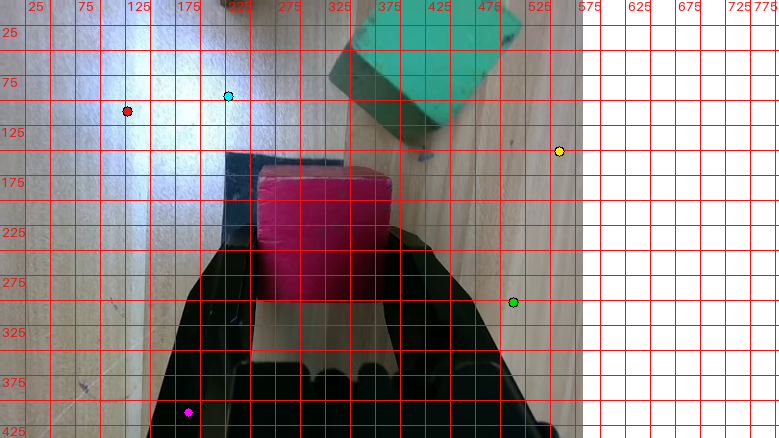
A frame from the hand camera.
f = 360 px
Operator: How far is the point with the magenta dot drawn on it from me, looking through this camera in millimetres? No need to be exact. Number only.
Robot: 62
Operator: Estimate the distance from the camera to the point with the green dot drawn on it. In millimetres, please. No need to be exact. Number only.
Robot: 163
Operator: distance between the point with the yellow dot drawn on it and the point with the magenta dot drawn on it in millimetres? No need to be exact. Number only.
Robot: 178
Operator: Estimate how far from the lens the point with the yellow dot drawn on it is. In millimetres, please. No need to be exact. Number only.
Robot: 157
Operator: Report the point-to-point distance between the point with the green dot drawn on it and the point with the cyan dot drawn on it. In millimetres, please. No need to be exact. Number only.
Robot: 156
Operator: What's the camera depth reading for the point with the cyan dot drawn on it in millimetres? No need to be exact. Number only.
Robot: 149
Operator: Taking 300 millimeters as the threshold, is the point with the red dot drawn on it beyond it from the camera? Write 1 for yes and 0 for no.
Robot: 0
